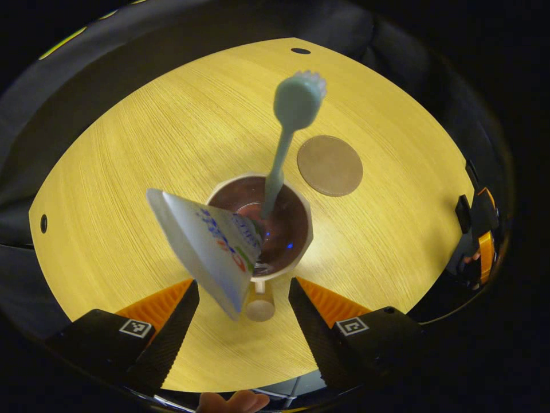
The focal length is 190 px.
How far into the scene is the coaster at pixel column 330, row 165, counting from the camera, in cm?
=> ~28 cm.
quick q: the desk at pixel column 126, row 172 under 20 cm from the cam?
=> No.
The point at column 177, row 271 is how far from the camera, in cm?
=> ~23 cm.
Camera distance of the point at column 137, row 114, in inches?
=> ~11 in.
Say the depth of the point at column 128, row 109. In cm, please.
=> ~28 cm.
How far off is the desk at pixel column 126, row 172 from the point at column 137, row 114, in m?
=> ~0.17 m.
